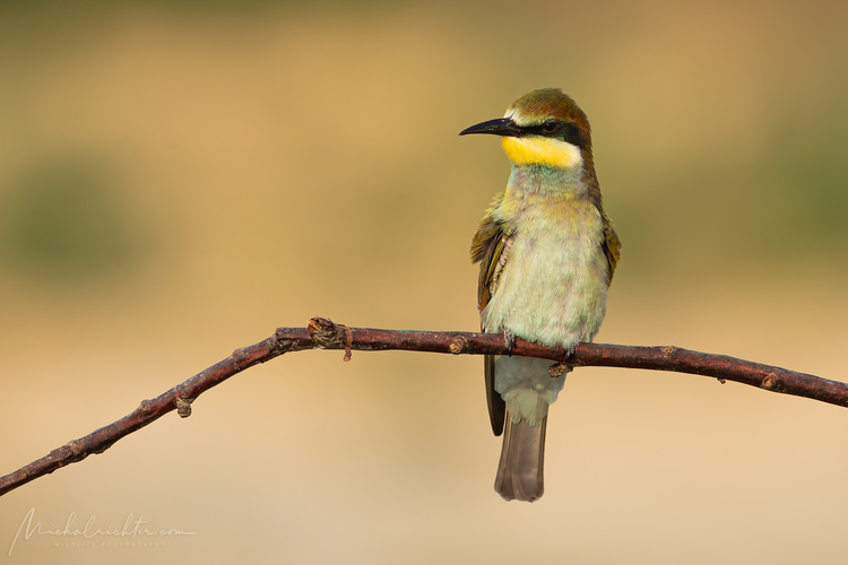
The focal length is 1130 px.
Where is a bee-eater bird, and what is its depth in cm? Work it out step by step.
Pixel: (538, 271)
Edge pixels: (521, 498), (555, 88)
Size in the image = sqrt((555 - 521)^2 + (498 - 88)^2) = 411 px
True size ≈ 21.0 cm
Distance = focal length * true size / size in the image = 1130 * 21.0 / 411 = 57.7 cm
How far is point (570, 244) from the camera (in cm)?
57.0
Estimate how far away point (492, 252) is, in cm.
59.0
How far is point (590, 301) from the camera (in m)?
0.57
